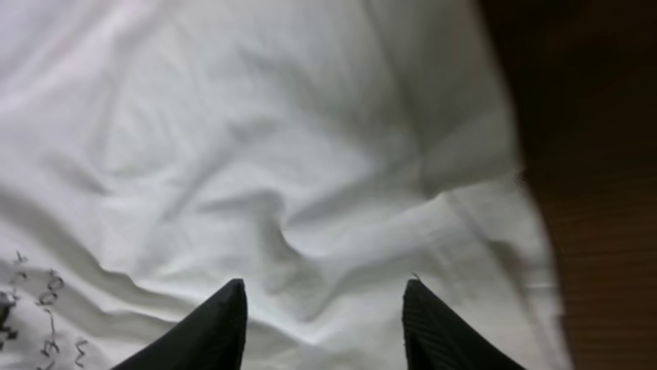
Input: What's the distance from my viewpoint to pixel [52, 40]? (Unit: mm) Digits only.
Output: 199
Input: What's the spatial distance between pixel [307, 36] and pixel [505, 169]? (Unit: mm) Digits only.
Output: 106
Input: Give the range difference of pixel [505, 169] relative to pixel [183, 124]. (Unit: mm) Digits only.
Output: -42
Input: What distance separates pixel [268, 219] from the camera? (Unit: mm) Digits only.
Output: 175
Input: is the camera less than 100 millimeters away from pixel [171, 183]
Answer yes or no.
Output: no
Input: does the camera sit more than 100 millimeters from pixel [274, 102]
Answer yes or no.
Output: yes
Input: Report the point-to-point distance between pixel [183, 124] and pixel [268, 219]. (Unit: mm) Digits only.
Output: 70
